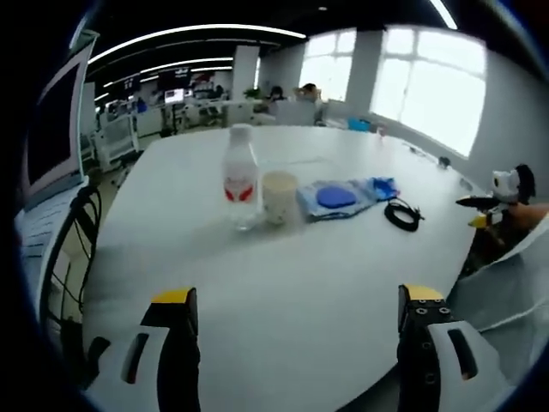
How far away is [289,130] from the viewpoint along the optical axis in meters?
1.015

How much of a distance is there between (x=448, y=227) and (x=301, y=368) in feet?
1.806

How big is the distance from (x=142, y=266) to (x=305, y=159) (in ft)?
1.908

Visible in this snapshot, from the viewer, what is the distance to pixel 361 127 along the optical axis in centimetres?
188.9

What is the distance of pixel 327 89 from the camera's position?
3088 mm

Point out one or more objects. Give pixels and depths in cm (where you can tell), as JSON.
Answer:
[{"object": "monitor", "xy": [54, 128]}, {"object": "coiled black cable", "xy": [401, 215]}, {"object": "paper cup", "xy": [279, 196], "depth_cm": 30.1}, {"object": "blue disc", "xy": [336, 198], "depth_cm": 41.9}, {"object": "blue packet", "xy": [382, 185], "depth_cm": 50.9}, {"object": "clear water bottle", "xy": [240, 176]}]

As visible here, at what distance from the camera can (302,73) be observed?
3.552 metres

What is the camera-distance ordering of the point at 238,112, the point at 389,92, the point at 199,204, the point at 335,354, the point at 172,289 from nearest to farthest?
the point at 335,354
the point at 172,289
the point at 199,204
the point at 389,92
the point at 238,112

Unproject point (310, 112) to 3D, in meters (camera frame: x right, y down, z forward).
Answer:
(0.199, -1.075, 1.767)

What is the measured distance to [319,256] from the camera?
29.2 centimetres

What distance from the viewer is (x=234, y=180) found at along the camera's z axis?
255mm

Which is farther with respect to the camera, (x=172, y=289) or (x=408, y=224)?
(x=408, y=224)

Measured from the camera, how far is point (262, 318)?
19.7 cm

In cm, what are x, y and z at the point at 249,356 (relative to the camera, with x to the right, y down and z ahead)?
(-4.9, 16.4, 15.4)

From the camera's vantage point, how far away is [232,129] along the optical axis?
22.4cm

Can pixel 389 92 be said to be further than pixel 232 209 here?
Yes

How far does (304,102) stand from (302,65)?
301.2cm

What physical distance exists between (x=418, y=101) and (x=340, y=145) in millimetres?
2062
